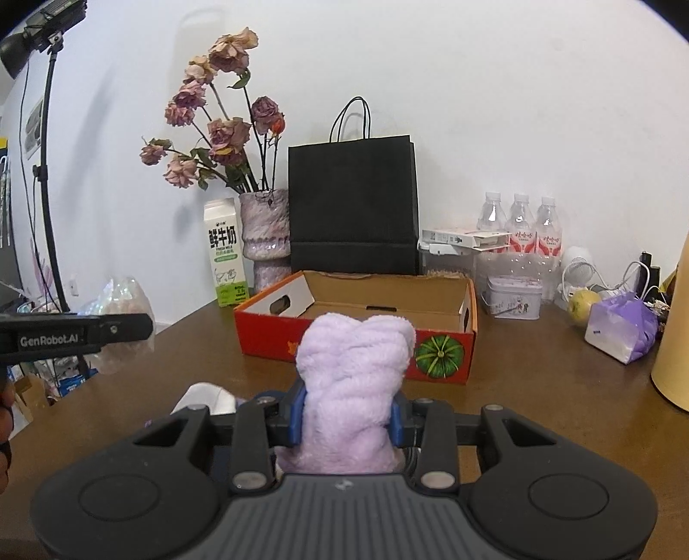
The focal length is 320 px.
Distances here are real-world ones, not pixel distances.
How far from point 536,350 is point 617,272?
391 mm

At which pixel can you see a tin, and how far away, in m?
(513,297), 0.518 m

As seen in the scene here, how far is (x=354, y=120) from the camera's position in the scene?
0.616m

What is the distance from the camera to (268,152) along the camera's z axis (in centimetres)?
69.6

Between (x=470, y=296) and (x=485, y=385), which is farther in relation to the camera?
(x=470, y=296)

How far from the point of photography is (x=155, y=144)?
571 mm

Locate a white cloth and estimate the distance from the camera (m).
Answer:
[203,396], 0.335 m

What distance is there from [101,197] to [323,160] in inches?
39.05

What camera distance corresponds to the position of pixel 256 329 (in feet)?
1.425

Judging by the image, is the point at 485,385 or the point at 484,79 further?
the point at 484,79

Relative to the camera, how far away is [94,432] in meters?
0.282

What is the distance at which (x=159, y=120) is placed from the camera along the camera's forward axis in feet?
2.437

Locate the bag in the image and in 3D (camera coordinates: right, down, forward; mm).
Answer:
(119, 302), at (-150, -6, 174)

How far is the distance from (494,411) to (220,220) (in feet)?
2.145

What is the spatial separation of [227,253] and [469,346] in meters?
0.523

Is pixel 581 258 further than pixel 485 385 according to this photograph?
Yes

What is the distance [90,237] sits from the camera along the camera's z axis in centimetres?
102.1

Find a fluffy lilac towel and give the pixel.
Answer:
(353, 371)

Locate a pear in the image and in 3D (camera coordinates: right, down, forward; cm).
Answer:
(584,302), at (41.2, -1.5, 44.0)

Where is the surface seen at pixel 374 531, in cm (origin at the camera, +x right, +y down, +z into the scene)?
(0.5, 3.6, 4.3)

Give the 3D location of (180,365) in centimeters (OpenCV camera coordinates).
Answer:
(-25.2, 8.4, 43.8)

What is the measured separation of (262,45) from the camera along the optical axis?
0.588m
